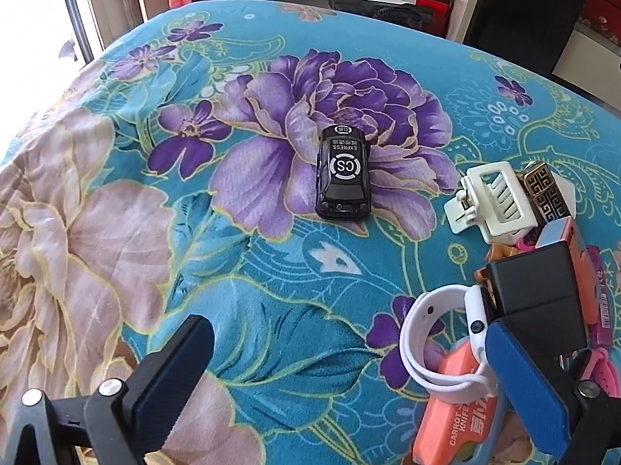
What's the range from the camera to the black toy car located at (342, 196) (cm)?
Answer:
It's about 18.2 cm away.
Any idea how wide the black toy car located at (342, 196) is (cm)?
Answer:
3.0 cm or so.
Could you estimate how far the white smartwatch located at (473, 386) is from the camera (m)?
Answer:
Its depth is about 0.112 m.
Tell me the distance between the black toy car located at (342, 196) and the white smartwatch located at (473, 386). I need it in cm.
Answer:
My estimate is 11.9 cm.
